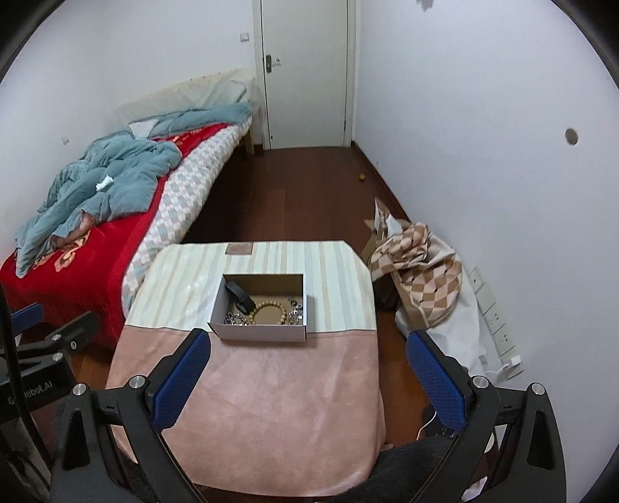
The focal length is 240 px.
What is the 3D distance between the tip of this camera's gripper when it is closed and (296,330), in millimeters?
300

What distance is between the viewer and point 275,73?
67.26 inches

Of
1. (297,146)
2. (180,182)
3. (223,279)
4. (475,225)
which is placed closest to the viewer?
(223,279)

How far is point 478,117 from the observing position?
583mm

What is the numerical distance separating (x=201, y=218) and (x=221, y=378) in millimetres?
1344

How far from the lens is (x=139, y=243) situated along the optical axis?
1.998 ft

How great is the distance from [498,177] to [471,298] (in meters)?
0.459

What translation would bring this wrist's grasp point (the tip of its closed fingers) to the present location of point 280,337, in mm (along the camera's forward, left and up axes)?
(308, 53, -104)

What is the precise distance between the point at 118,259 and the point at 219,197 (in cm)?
125.2

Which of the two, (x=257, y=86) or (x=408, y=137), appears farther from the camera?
(x=257, y=86)

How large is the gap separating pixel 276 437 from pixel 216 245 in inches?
20.38

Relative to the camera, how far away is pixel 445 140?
83.3 centimetres

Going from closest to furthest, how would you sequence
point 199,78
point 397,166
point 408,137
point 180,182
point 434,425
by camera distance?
point 434,425 → point 180,182 → point 408,137 → point 397,166 → point 199,78

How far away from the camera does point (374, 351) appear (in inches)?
17.39

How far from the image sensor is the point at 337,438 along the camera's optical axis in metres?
0.323

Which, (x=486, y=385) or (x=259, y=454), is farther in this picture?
(x=259, y=454)

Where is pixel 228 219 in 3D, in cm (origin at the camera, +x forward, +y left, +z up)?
(148.4, 51.9, 28.1)

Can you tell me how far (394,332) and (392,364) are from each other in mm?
145

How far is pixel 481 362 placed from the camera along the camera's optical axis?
62.5cm

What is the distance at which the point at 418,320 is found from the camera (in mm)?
735

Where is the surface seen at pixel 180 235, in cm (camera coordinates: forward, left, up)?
(74.2, 44.2, 9.7)

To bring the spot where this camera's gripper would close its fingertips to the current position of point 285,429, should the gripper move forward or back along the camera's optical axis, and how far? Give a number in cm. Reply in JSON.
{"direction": "forward", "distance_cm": 20.7}

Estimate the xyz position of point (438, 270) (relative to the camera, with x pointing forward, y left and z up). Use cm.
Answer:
(81.5, -49.6, -2.9)

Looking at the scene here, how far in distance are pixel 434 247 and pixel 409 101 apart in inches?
33.71

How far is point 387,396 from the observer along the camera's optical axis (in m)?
0.746

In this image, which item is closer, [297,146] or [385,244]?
[385,244]

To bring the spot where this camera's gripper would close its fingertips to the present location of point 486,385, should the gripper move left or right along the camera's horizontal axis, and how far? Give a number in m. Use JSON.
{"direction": "right", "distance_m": 0.065}
